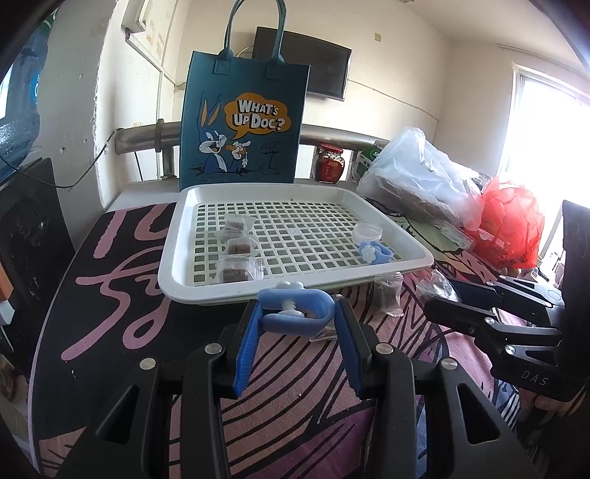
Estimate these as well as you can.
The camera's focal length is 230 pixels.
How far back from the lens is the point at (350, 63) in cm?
127.8cm
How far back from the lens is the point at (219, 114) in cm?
37.7cm
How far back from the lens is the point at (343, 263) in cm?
26.2cm
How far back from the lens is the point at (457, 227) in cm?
40.8cm
